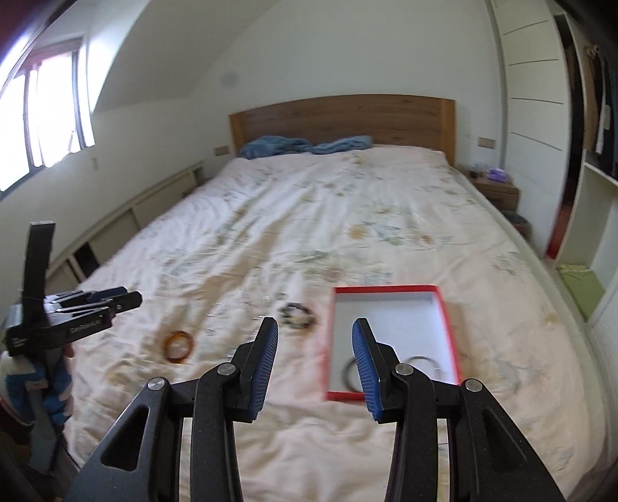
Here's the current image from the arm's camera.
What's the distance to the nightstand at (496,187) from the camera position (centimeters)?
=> 128.3 cm
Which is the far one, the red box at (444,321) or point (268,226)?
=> point (268,226)
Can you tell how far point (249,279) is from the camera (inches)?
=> 22.5 in
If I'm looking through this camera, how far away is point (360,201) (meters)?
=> 0.877 m
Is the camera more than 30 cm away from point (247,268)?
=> yes
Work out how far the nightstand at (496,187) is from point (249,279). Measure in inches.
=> 68.4 in
